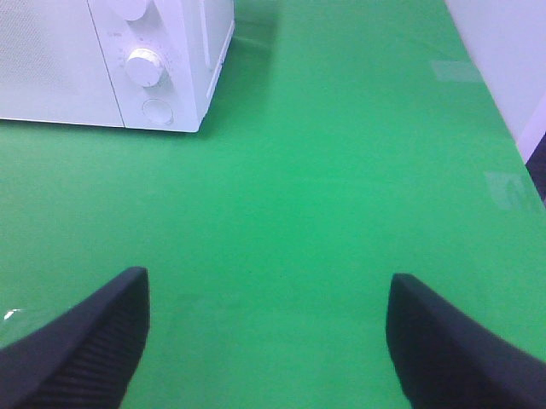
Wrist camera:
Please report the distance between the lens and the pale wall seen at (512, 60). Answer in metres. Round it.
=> about 0.58 m
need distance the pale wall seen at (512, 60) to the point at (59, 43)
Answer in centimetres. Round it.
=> about 56 cm
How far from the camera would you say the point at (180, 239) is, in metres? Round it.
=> about 0.44 m
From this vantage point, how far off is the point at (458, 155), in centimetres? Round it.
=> about 53 cm
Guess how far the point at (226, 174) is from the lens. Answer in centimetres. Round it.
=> about 50 cm
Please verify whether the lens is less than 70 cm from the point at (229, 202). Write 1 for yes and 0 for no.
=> 1
